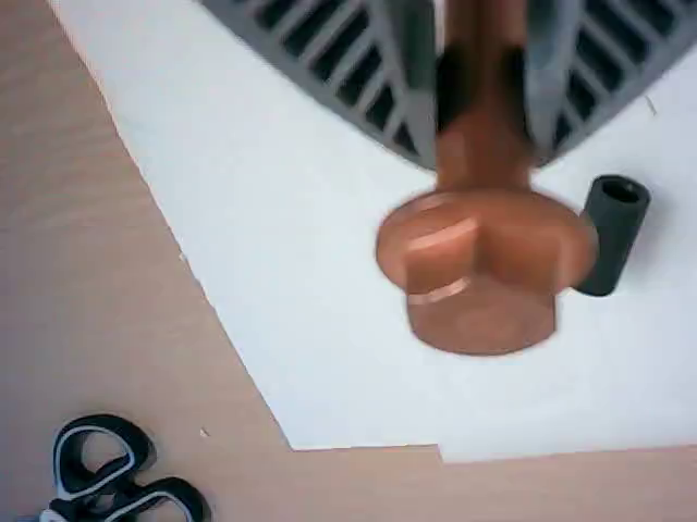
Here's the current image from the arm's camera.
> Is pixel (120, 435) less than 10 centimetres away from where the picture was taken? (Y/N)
N
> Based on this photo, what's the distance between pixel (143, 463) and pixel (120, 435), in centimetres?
It's about 1.8 centimetres.
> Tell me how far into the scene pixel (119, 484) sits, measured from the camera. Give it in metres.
Close to 0.237 metres.
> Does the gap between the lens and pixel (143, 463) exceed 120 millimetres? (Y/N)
Y
